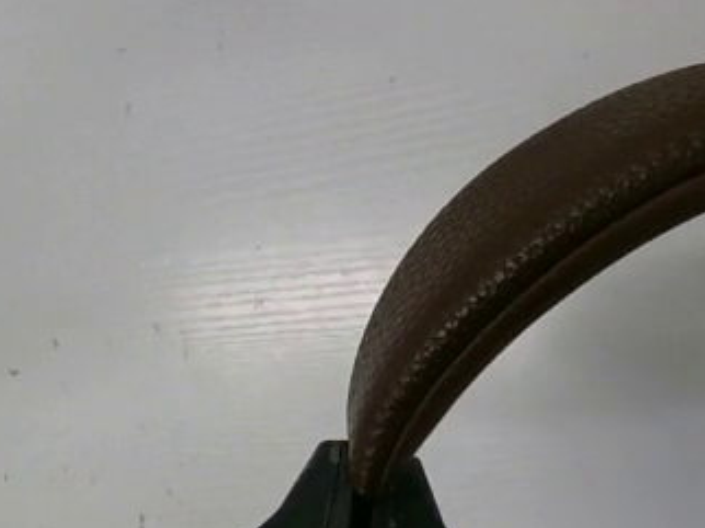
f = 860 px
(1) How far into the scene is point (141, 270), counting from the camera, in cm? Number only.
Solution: 39.1
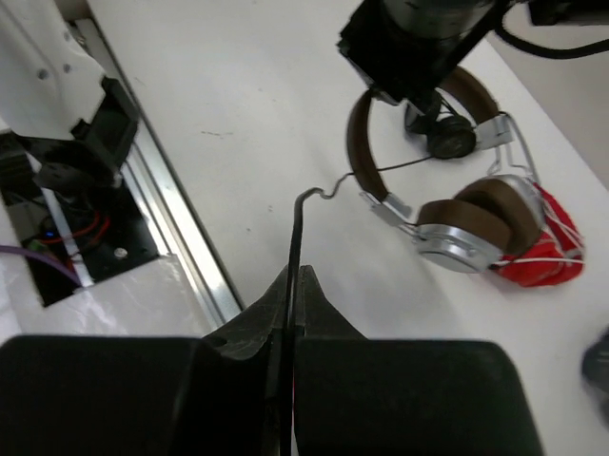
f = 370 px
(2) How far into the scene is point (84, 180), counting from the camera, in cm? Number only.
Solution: 31.4
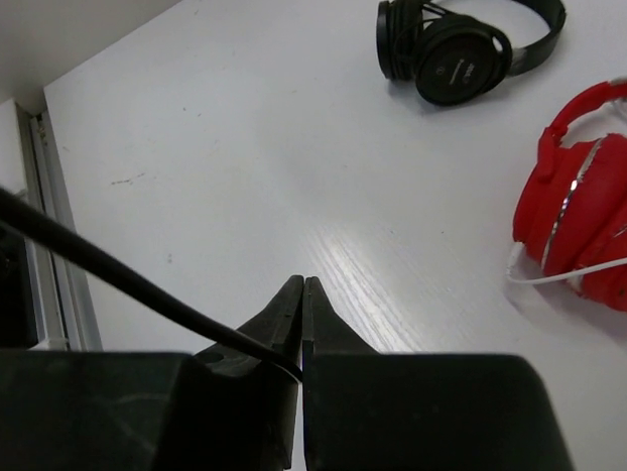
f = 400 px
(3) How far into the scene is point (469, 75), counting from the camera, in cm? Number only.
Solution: 32.1
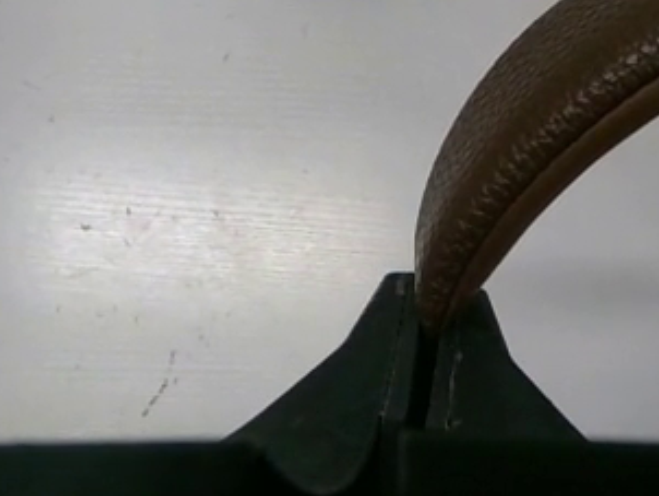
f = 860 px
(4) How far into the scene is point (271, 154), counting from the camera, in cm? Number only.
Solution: 53.4
